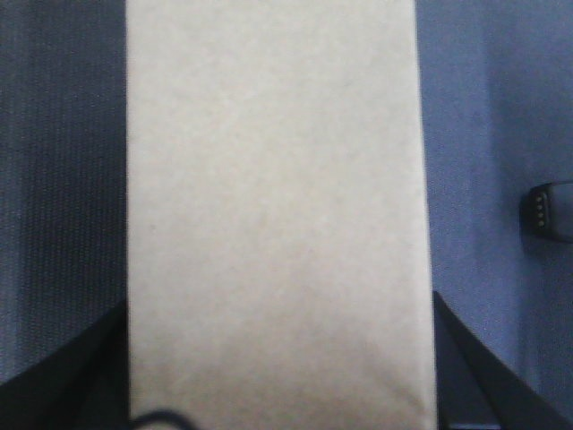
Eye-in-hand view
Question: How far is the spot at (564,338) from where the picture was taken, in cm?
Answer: 37.9 cm

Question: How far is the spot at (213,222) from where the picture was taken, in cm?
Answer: 7.8 cm

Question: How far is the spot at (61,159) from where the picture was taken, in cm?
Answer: 22.6 cm

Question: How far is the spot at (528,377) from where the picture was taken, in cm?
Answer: 34.1 cm

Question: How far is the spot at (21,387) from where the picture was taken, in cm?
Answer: 6.7 cm

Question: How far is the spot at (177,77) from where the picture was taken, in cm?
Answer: 8.2 cm

